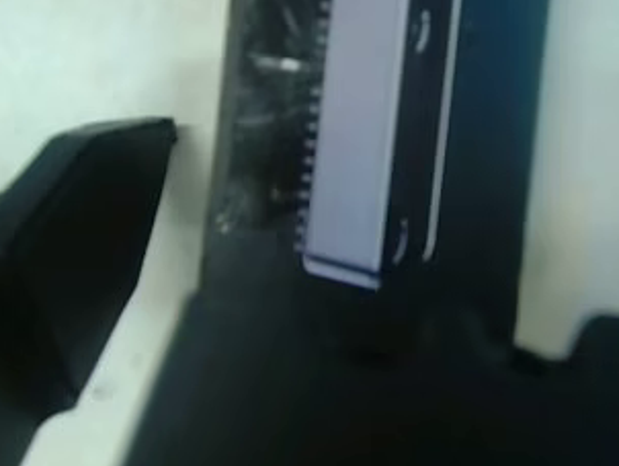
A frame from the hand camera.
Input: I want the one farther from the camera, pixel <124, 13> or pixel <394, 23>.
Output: pixel <124, 13>
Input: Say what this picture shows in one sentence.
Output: It is a blurry close-up of a dark object with a pale strip on it, lying on a light surface, with black gripper parts in view.
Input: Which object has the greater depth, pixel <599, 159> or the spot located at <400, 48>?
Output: pixel <599, 159>
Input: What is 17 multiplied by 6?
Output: 17 multiplied by 6 is 102.
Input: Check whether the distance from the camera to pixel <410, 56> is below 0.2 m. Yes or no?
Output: Yes
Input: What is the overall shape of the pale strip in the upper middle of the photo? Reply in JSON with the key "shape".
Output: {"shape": "long rectangle"}
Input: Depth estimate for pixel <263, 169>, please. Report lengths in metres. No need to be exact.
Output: 0.10
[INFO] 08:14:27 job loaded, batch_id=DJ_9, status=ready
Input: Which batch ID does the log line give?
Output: The batch ID is DJ_9.
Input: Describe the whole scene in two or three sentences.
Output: A dark item with a pale strip and a shiny, clear-looking section extends from the top of the view over a light background. Black parts that look like a gripper fill the bottom and the left side. The image is blurry, so fine details are hard to make out.
